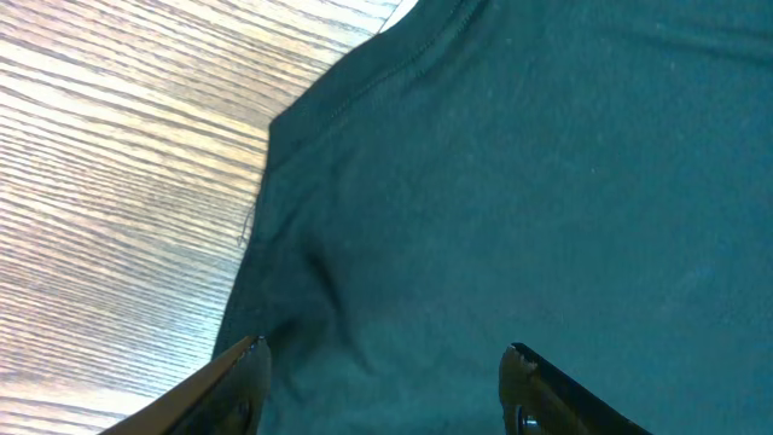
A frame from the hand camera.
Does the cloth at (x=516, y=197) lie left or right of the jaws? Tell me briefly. Going by the photo, right.
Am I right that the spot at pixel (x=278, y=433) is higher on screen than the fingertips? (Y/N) N.
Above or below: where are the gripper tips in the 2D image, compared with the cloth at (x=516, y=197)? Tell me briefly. In the 2D image, the gripper tips are below the cloth at (x=516, y=197).
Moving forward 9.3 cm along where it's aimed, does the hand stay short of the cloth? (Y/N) Y.
